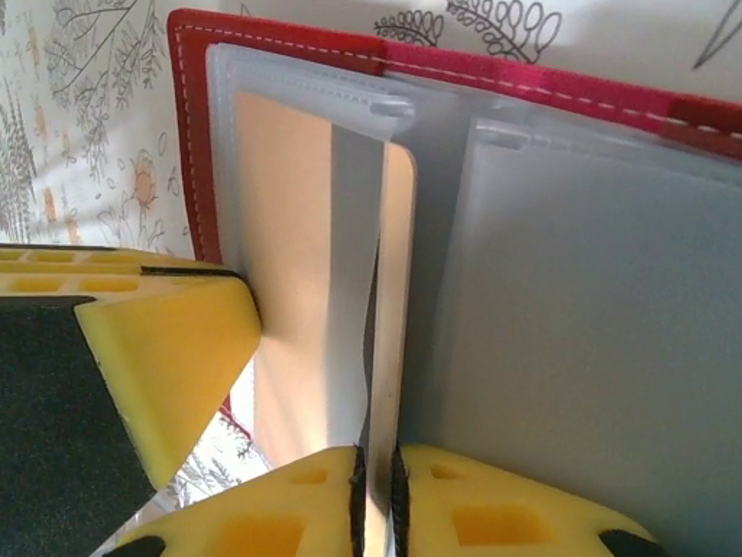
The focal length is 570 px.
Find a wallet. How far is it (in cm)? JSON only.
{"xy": [553, 277], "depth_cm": 6.8}
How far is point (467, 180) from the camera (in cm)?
7.4
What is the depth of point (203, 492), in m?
0.191
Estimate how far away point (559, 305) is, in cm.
6.8
